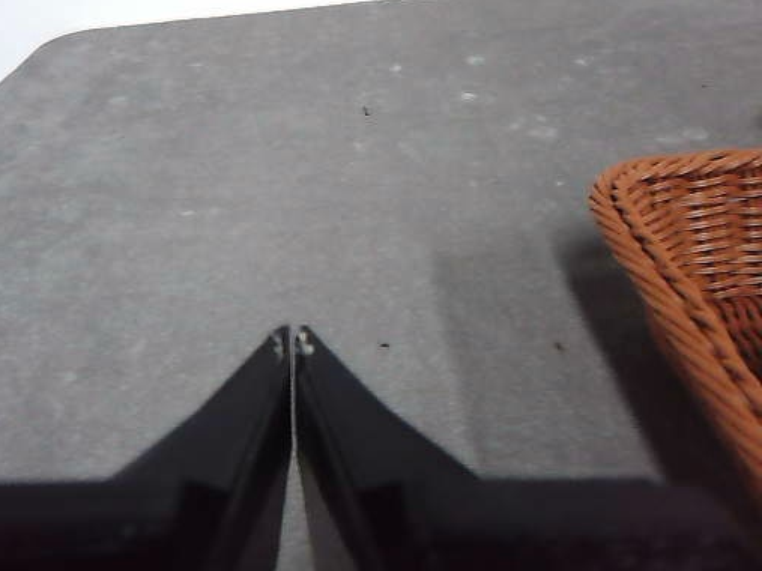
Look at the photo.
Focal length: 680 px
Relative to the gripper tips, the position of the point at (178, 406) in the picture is lower.
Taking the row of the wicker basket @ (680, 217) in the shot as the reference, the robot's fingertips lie below it.
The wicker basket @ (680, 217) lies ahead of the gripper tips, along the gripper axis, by 15.6 cm.
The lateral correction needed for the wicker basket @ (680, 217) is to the right.
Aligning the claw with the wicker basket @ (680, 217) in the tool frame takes 16.4 cm right and 3.2 cm down.
